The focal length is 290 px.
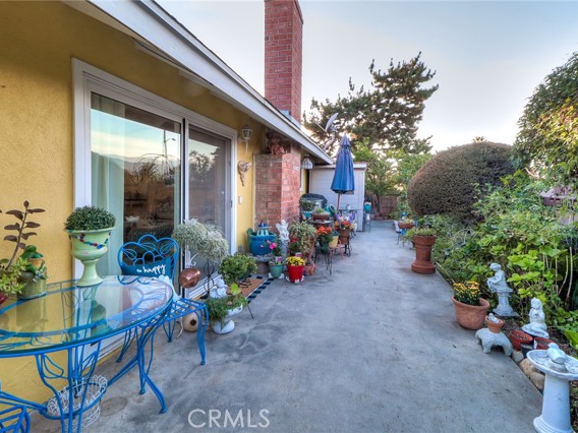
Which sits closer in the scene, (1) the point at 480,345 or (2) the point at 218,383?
(2) the point at 218,383

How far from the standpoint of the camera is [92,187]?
7.39 ft

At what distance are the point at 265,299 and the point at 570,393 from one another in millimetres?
2927

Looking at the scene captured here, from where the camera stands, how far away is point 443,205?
571cm

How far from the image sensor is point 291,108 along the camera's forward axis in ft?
19.9

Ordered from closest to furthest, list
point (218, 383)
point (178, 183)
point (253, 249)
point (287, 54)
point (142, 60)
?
point (218, 383) → point (142, 60) → point (178, 183) → point (253, 249) → point (287, 54)

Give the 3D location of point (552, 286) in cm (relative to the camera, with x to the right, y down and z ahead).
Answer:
(272, 72, 307)

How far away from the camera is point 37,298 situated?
167cm

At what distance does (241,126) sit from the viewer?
15.7 ft

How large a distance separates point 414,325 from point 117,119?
3.65 metres

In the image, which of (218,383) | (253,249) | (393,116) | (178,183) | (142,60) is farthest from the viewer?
(393,116)

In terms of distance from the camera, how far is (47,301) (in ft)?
5.47

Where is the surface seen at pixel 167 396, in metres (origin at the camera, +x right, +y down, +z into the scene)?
(-0.86, 1.27, 1.99)

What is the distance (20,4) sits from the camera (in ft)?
5.52

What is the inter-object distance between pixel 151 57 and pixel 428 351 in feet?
12.7

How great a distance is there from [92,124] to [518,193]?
5197mm

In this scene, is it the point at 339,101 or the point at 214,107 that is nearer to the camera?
the point at 214,107

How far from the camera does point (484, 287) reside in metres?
4.09

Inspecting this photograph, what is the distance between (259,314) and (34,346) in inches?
92.7

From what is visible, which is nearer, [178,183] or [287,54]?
[178,183]

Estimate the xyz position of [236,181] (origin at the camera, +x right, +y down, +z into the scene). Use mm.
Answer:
(-879, -586, 4730)

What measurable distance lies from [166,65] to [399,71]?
1827 cm

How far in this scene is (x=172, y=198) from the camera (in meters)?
3.31
